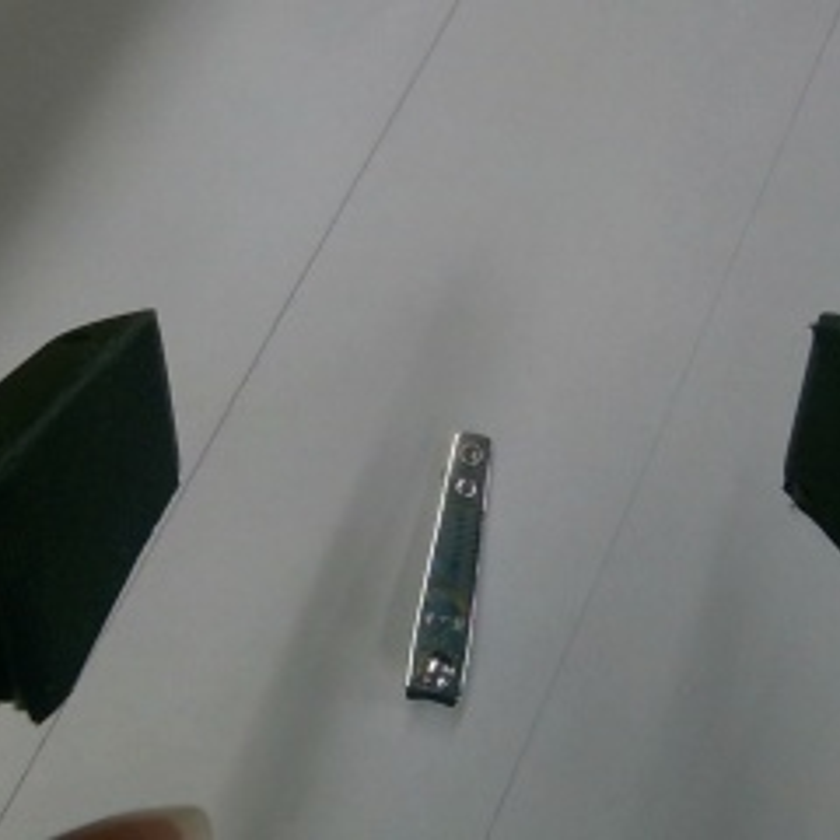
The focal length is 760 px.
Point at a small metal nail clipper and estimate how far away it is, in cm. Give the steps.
Location: (449, 572)
Endpoints: (432, 699), (470, 435)
Apparent span = √((470 − 432)² + (699 − 435)²) = 267 px
True span ≈ 5.7 cm
Distance from the camera = focal length × true span ÷ apparent span = 760 × 5.7 ÷ 267 = 16.2 cm
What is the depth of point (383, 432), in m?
0.175
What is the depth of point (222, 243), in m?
0.183
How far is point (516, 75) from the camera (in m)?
0.196
